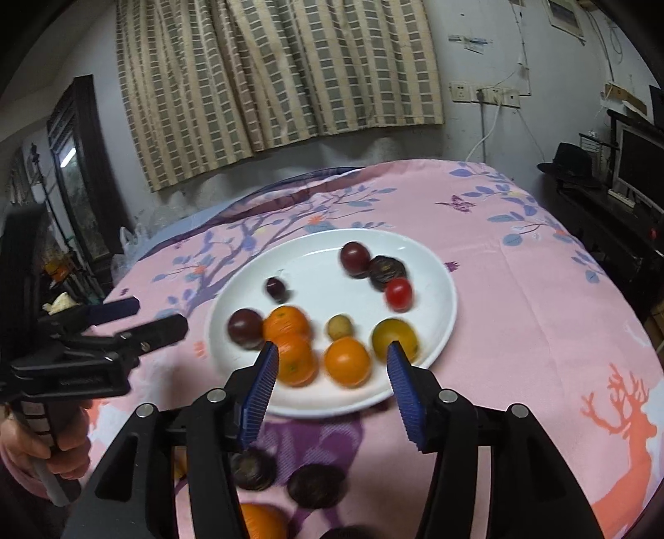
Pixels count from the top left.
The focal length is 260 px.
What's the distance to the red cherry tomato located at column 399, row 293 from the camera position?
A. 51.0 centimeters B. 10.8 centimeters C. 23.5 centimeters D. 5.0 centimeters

C.

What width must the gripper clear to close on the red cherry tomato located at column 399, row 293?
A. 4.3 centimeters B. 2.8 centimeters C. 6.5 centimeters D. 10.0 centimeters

B.

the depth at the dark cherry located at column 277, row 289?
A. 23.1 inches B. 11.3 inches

B.

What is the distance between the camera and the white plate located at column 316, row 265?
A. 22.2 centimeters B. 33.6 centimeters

B.

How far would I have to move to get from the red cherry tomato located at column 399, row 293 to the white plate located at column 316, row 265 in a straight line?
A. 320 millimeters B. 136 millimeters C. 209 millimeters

B.

